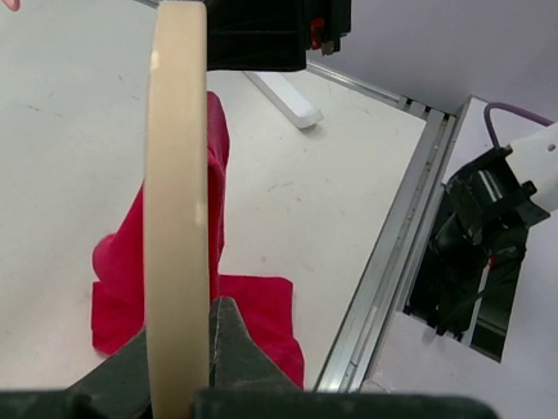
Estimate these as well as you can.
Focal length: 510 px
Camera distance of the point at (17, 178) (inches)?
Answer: 22.6
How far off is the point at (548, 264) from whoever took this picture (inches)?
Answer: 25.8
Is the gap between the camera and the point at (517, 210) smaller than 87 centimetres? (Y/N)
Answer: Y.
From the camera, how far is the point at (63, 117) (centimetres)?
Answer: 64.2
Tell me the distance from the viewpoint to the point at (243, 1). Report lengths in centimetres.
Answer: 25.9
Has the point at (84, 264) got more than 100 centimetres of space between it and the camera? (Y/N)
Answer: N.
